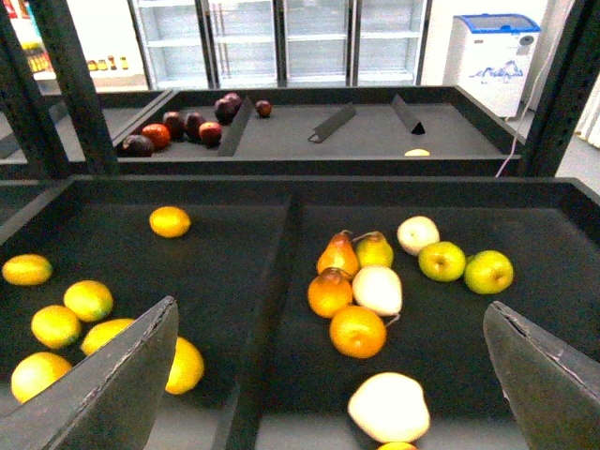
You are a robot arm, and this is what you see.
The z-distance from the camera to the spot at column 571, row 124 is 0.859 m.
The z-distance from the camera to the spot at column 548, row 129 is 0.880 m.
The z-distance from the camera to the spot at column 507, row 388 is 0.090 m.
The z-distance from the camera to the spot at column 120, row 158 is 1.040 m.
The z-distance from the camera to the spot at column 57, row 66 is 0.841 m.
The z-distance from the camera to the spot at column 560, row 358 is 0.075 m.
